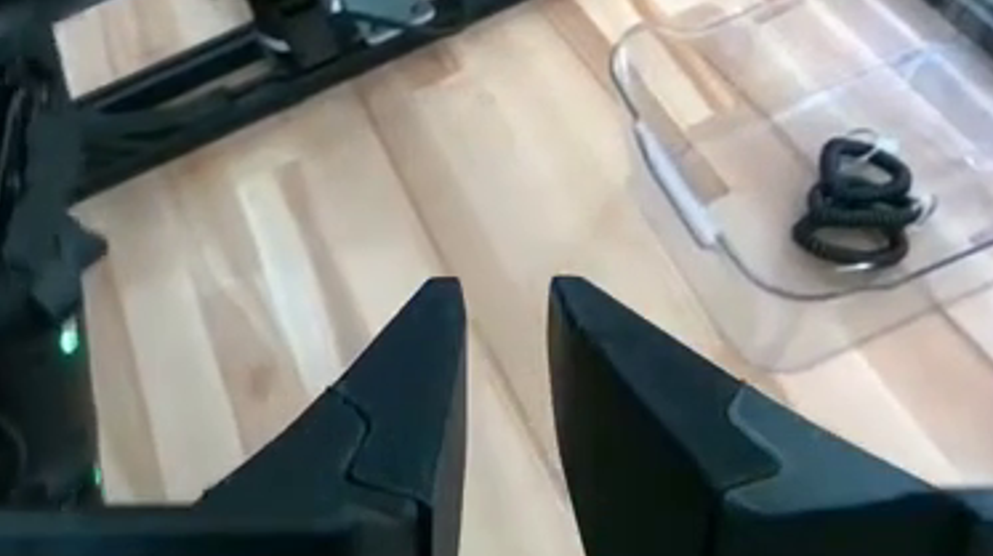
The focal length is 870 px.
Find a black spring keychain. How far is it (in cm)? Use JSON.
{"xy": [858, 203], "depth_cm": 45.7}
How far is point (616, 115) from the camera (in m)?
0.543
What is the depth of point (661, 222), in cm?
49.5
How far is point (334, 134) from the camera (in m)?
0.574
